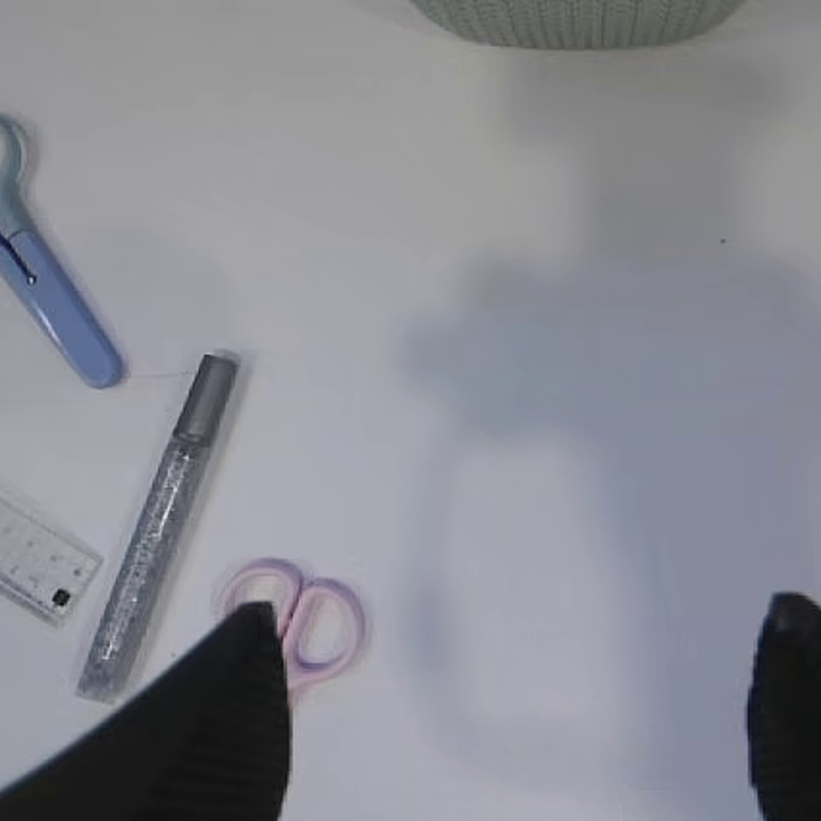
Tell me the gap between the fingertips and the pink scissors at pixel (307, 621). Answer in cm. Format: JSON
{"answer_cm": 24.1}
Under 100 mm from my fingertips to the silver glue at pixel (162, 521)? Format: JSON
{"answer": false}
